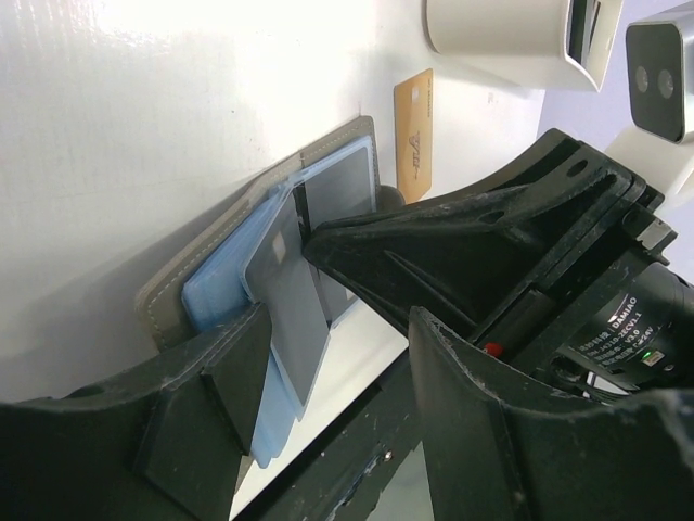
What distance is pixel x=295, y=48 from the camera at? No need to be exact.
17 centimetres
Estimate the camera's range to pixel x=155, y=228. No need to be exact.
13 centimetres
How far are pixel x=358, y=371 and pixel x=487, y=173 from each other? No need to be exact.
27 centimetres
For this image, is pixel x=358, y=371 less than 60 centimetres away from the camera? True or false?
True
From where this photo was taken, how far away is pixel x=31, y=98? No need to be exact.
10 centimetres
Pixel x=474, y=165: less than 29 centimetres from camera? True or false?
False
